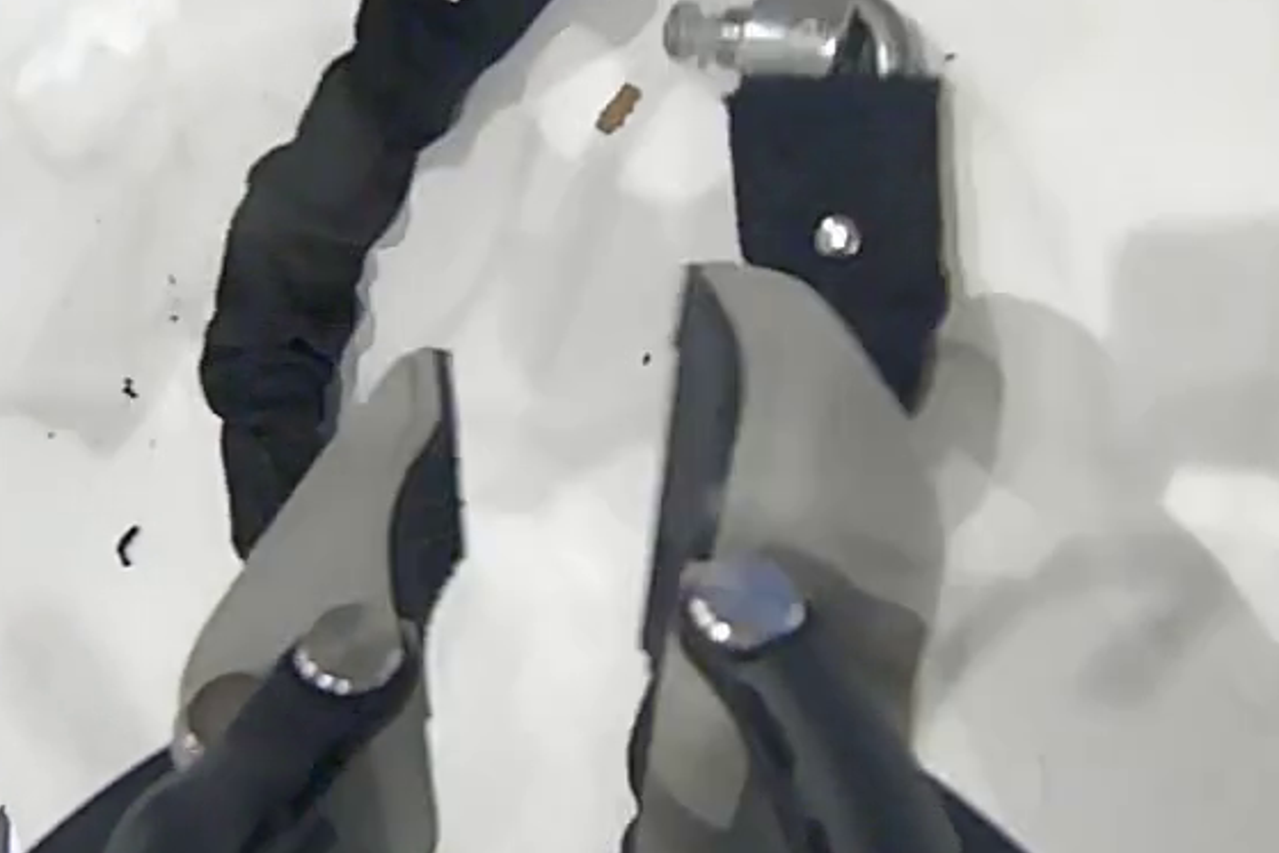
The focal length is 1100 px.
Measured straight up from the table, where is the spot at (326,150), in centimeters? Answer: 1.8 centimeters
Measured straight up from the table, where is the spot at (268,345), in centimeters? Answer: 1.7 centimeters
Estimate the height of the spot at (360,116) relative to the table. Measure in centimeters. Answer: 1.7 centimeters
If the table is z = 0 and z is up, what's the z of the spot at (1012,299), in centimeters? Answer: 0.0 centimeters
